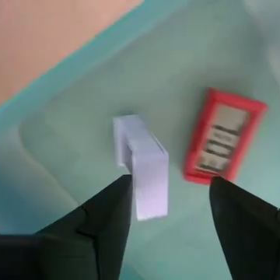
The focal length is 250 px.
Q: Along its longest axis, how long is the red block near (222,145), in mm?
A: 64 mm.
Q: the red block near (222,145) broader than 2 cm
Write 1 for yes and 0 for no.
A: 1
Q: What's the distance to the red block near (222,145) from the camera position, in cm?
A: 16.6 cm.
